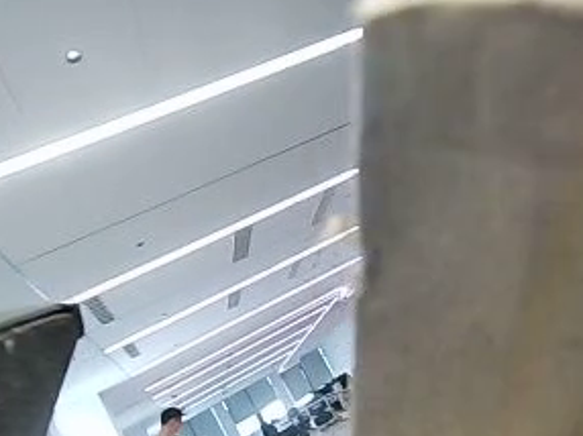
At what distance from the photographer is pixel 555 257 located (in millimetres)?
60

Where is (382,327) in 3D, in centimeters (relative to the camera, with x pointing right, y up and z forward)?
(1.0, -1.2, 6.6)

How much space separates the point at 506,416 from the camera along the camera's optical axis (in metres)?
0.067

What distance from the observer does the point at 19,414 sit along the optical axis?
0.080 metres

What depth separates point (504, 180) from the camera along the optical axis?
0.058 m

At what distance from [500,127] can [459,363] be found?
0.026 m

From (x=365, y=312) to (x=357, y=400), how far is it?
0.012m

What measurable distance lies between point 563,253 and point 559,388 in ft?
0.053

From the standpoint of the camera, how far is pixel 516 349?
0.064 meters

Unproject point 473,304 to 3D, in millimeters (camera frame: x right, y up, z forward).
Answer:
(19, -9, 63)

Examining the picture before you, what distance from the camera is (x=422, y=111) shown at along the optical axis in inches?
2.20

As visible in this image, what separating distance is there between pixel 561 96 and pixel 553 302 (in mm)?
21

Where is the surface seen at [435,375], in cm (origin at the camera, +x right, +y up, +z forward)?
(1.6, -1.8, 6.7)

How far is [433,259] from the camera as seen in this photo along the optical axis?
0.204 feet

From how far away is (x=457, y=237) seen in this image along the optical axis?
0.061 metres

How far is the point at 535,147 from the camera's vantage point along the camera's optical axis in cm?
5.6
